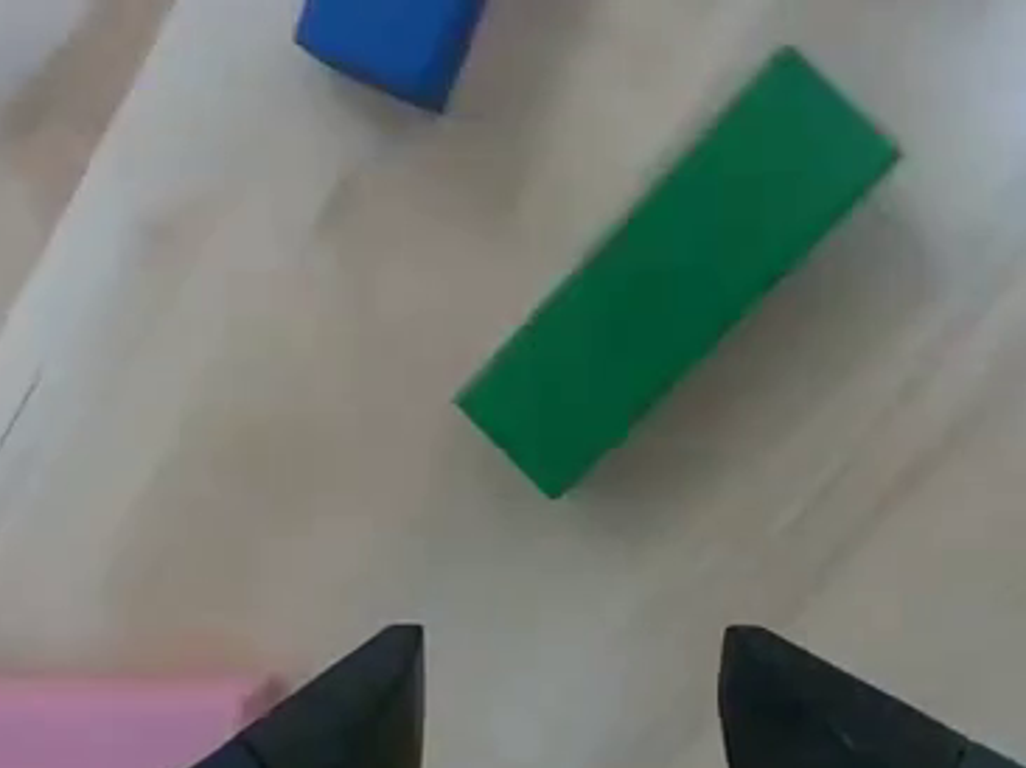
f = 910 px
Looking at the green block @ [676, 270], how wide is it? 2.5 centimeters
Could you check which is nearer to the camera, the pink block @ [88, 735] or the blue-purple block @ [396, 43]? the blue-purple block
I need the length of the green block @ [676, 270]. 7.6 centimeters
Distance from the green block @ [676, 270] to the pink block @ [88, 735]? 16.2 centimeters
